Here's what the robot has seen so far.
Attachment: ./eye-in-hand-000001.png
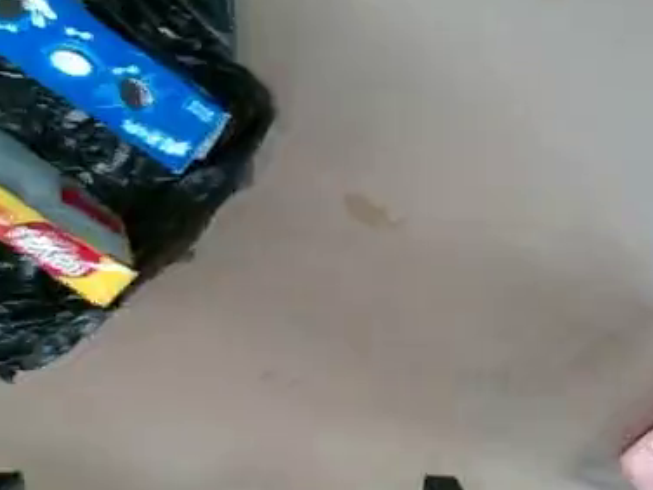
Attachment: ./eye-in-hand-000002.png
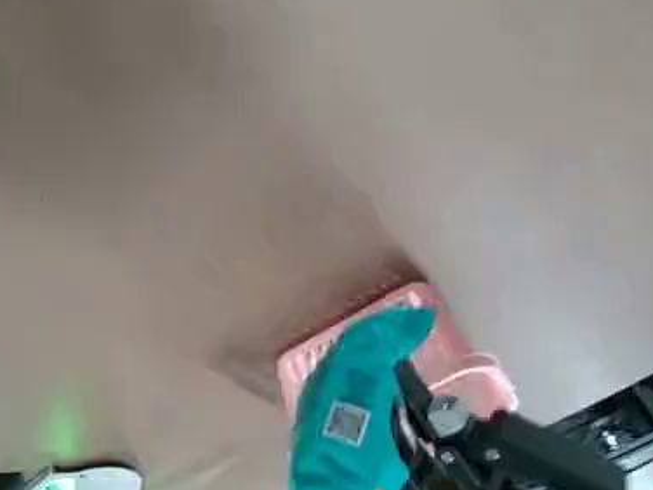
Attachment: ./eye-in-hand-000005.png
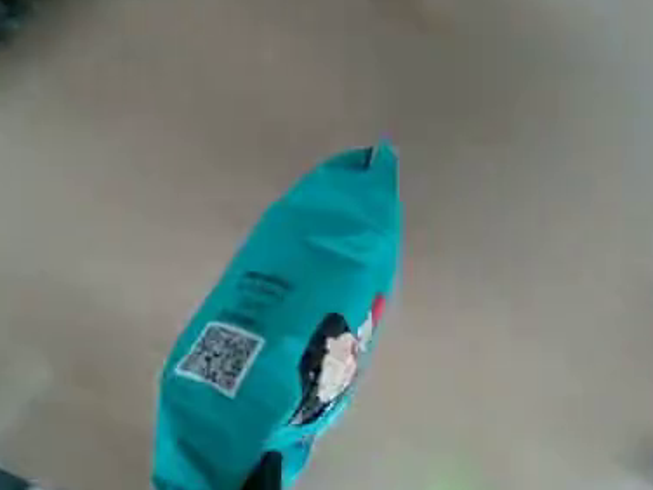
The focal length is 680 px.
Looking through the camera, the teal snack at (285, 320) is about 15.3 centimetres away.
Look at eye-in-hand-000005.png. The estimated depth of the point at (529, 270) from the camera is 55.9 centimetres.
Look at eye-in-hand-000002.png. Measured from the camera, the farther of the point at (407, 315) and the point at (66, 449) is the point at (66, 449).
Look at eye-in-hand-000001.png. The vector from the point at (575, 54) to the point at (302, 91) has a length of 23.7 centimetres.
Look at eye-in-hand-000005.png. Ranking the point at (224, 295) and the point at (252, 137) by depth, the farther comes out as the point at (252, 137).
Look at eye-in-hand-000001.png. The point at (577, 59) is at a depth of 59.1 centimetres.
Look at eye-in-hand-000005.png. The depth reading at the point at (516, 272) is 56.0 centimetres.
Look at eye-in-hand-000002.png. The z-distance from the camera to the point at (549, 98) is 69.7 centimetres.
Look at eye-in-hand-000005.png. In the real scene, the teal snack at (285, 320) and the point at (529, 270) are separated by 44.0 centimetres, point to point.
